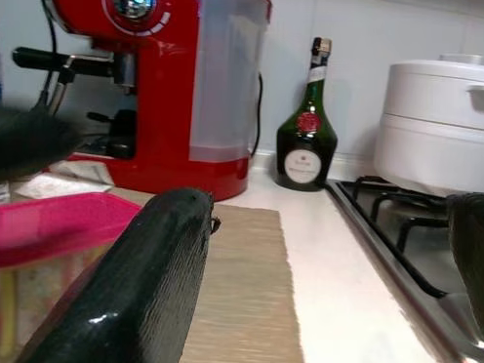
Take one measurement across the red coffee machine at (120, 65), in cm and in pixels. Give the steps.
Actual span ≈ 32.6 cm
Opposite edges: (14, 51), (256, 85)
Apparent span = √((256 − 14)² + (85 − 51)²) = 244 px
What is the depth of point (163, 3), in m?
0.448
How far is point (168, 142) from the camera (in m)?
0.481
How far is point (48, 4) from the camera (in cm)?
47.1
